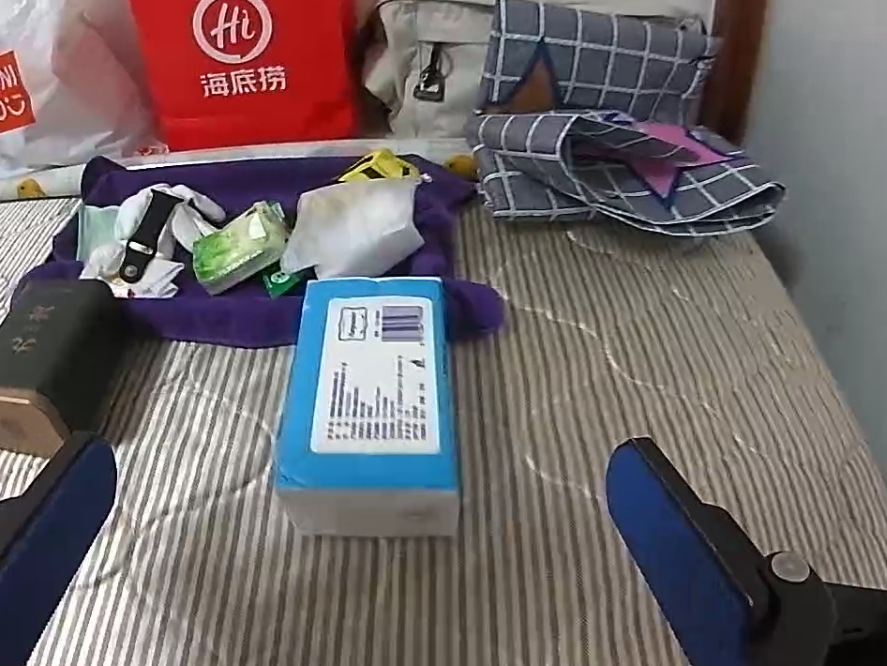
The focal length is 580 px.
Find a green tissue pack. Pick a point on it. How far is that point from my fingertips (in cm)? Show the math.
Where the fingertips would meet: at (367, 431), depth ≈ 12.9 cm
Green tissue pack: at (244, 250), depth ≈ 44.8 cm
Ahead = object depth − fingertip depth = 44.8 − 12.9 = 31.9 cm
Right of the fingertips ≈ -9.4 cm
Down from the fingertips ≈ -5.4 cm
Total distance = √(ahead² + right² + down²) = √(31.9² + (-9.4)² + (-5.4)²) = 33.7 cm
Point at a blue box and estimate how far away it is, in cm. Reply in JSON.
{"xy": [375, 401], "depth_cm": 29.7}
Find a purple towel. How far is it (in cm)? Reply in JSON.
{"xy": [248, 325], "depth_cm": 40.5}
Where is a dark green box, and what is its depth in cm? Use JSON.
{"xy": [42, 377], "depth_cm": 31.9}
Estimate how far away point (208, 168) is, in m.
0.564
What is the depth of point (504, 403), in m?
0.362
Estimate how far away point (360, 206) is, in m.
0.435
